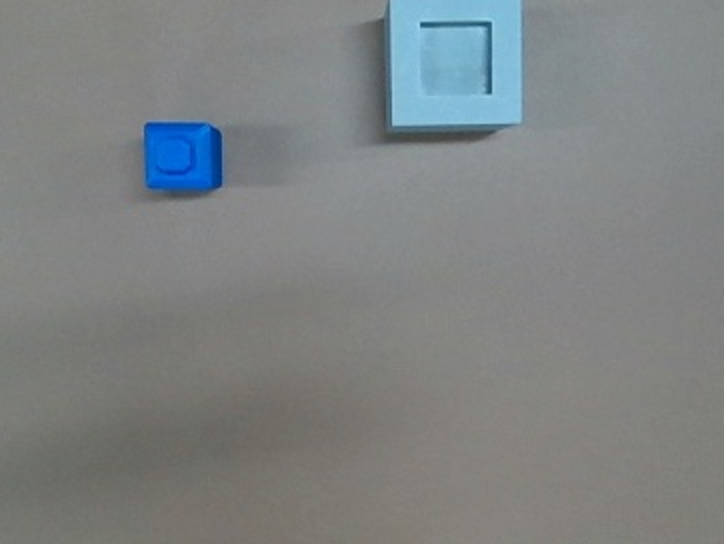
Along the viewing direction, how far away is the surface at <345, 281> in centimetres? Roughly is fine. 63 centimetres
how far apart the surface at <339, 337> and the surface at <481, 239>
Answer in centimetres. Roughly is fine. 14 centimetres
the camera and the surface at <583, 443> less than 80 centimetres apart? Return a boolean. True
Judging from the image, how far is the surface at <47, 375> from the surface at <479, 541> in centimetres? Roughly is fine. 38 centimetres
